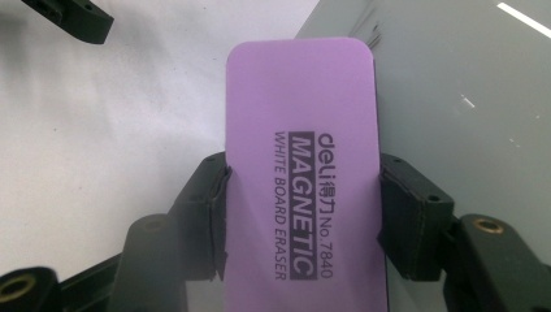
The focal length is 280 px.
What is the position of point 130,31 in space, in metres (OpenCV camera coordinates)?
(-0.128, -0.110, 0.249)

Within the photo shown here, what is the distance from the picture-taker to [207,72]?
0.782ft

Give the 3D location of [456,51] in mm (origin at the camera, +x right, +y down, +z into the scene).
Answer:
(73, -42, 113)

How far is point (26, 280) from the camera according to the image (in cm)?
5.3

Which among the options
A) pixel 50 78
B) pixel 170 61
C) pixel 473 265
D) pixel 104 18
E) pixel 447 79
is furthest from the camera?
pixel 170 61

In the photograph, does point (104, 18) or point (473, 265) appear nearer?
point (473, 265)

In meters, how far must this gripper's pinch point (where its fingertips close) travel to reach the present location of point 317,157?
0.03

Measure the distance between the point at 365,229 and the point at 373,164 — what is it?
2.0 centimetres

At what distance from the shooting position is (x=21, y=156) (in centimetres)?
16.0

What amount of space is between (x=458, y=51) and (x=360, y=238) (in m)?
0.09

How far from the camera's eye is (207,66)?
242mm

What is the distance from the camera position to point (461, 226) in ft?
0.21

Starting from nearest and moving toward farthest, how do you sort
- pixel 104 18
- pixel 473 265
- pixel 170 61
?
pixel 473 265 < pixel 104 18 < pixel 170 61

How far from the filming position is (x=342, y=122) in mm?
89

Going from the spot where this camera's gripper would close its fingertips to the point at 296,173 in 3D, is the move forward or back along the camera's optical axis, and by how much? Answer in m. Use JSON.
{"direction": "back", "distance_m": 0.024}

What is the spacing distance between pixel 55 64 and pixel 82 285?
0.21 metres

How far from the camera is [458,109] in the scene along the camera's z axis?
0.366 feet

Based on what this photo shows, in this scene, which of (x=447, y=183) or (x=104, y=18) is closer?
(x=447, y=183)

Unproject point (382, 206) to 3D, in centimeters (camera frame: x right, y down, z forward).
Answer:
(3.2, 1.5, 8.5)

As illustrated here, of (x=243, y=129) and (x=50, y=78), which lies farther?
(x=50, y=78)

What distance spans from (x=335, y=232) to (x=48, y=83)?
8.69 inches

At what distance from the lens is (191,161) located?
0.18m

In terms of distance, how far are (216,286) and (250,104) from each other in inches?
3.74

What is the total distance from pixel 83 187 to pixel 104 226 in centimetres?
2.8

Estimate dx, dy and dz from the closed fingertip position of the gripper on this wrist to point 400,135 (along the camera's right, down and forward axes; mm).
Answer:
(46, -15, 11)

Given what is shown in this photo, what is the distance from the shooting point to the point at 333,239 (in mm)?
85

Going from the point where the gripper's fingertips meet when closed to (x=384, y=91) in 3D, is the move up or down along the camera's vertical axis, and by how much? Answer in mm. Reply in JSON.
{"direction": "up", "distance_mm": 36}
